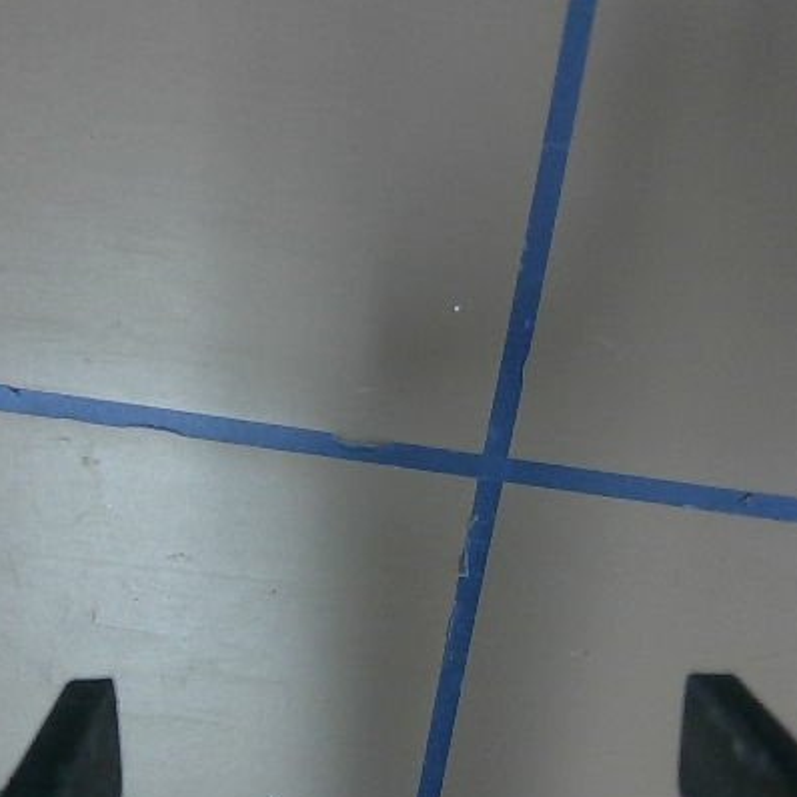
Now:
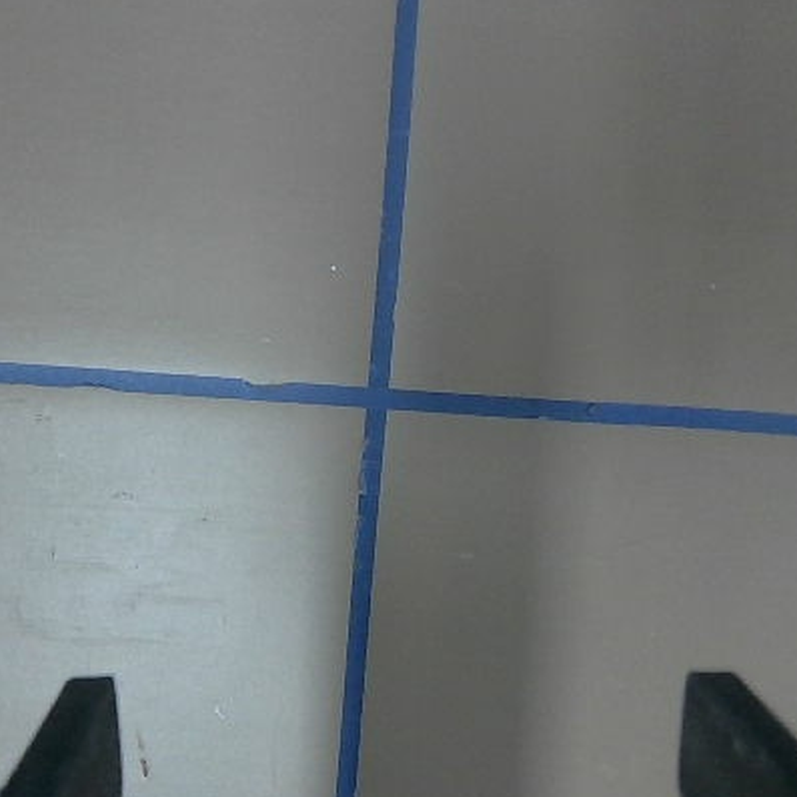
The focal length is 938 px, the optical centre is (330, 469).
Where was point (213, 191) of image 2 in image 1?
[317, 203]
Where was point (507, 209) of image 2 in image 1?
[679, 254]
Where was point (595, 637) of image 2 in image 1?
hidden
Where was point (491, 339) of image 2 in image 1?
[639, 409]
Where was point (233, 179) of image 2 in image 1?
[343, 190]
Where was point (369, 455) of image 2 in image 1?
[476, 533]
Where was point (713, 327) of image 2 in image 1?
out of view
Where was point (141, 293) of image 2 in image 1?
[218, 322]
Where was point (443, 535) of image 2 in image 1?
[553, 630]
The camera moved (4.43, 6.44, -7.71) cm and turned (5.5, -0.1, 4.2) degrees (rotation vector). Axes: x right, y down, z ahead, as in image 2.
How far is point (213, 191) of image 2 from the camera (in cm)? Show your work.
Same point in image 1: (317, 203)
Lens distortion: small
Corrected for the turn = (317, 203) rotated by (-5.5, 0.1, -4.2) degrees = (303, 299)
Shift in y = 299 - 191 = 108 px
Pixels from centre = 299 - 469 = -170 px
Depth = (focal length * move down - pixels from centre * move ahead) / shift = (938 * 6.44 - (-170) * (-7.71)) / 108 = (6040.72 - 1310.7) / 108 = 4730.02 / 108 = 43.8 cm
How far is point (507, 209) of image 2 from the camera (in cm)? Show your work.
Same point in image 1: (679, 254)
Lens distortion: small
Corrected for the turn = (679, 254) rotated by (-5.5, 0.1, -4.2) degrees = (661, 322)
Shift in x = 661 - 507 = 154 px
Pixels from centre = 661 - 330 = 331 px
Depth = (focal length * move right - pixels from centre * move ahead) / shift = (938 * 4.43 - 331 * (-7.71)) / 154 = (4155.34 - (-2552.01)) / 154 = 6707.35 / 154 = 43.6 cm
